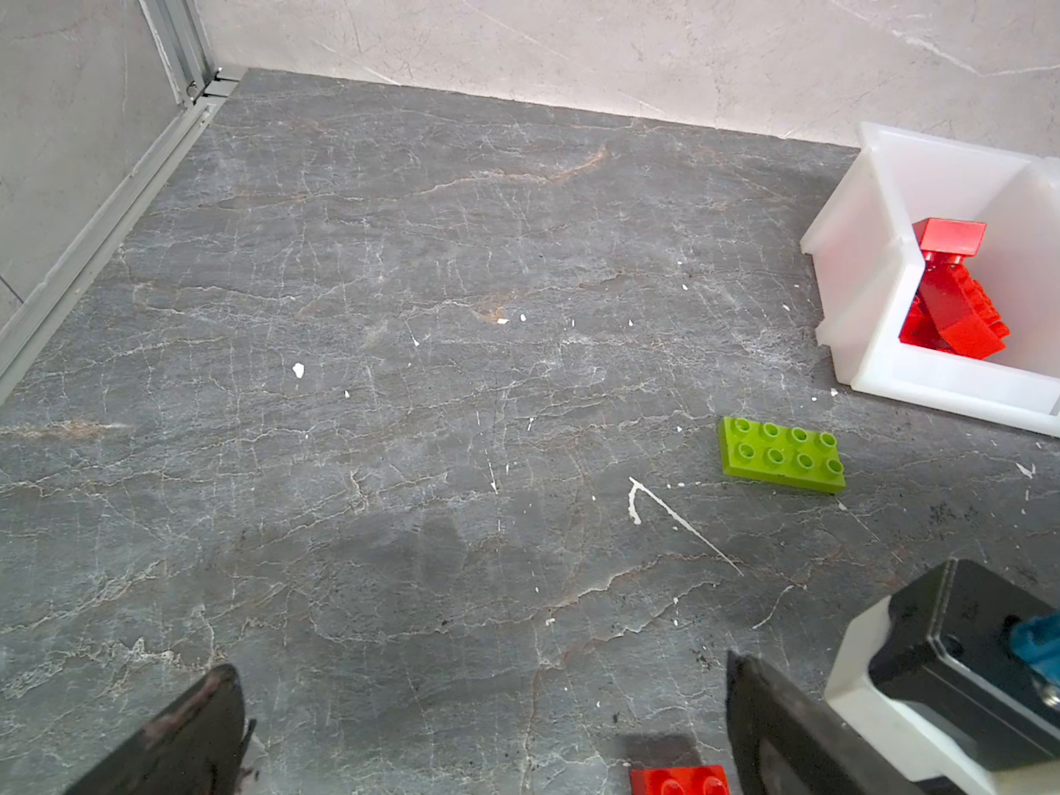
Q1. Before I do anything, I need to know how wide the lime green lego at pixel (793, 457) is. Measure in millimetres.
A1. 33

